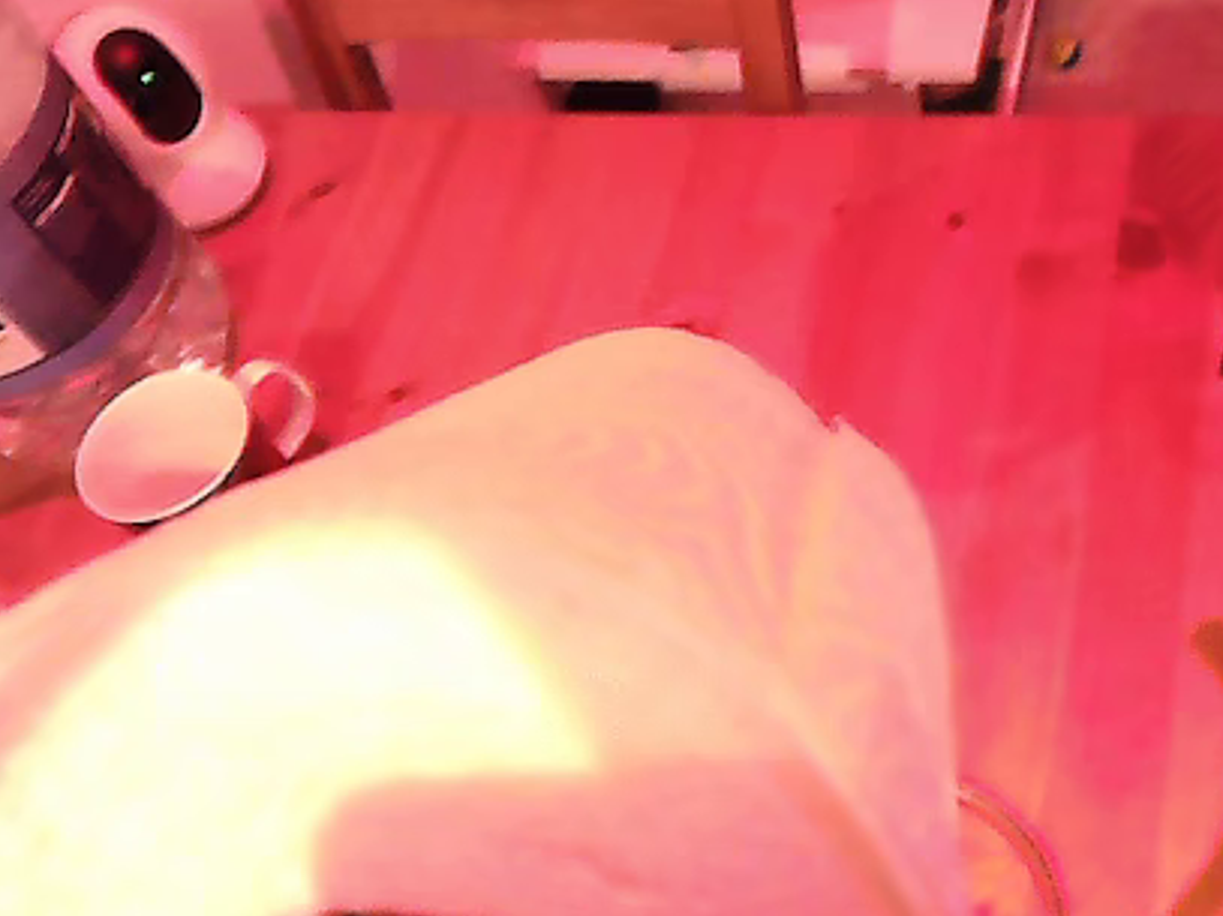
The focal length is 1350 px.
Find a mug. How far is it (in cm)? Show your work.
Position in the image: (175, 436)
Edges: (77, 484), (306, 378)
Span in the image = sqrt((306 - 77)^2 + (484 - 378)^2) = 252 px
Real span: about 11.4 cm
Depth = focal length * real span / span in the image = 1350 * 11.4 / 252 = 61.1 cm
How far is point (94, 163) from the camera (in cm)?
62.3
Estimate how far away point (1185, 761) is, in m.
0.54
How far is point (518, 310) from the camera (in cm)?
71.5
